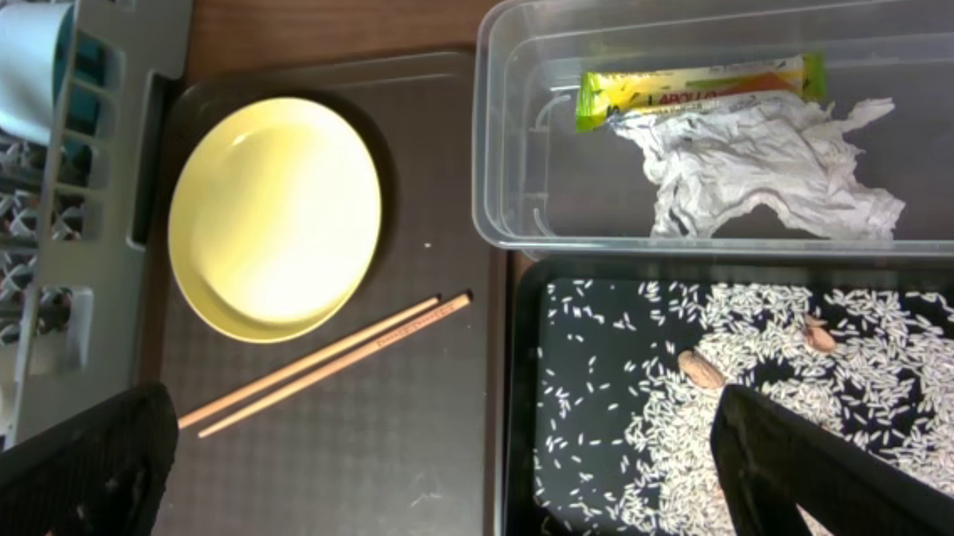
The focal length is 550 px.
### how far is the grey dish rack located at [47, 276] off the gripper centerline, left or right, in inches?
left 10.6 in

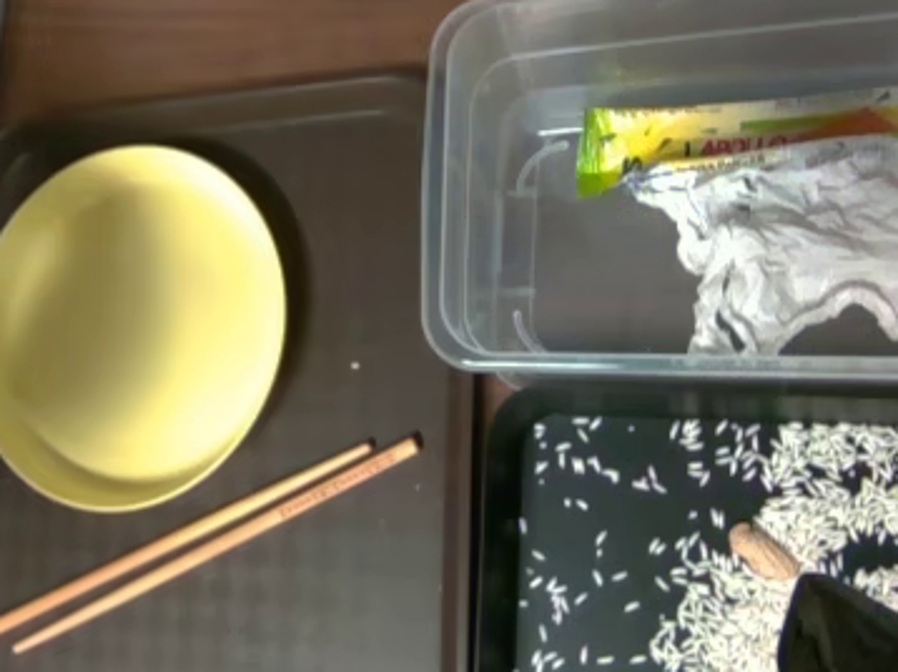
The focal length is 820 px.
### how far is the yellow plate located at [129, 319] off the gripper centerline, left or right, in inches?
left 5.0 in

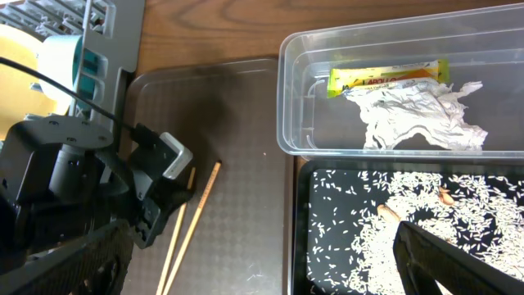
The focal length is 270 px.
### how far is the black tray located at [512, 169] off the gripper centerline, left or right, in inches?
right 10.8 in

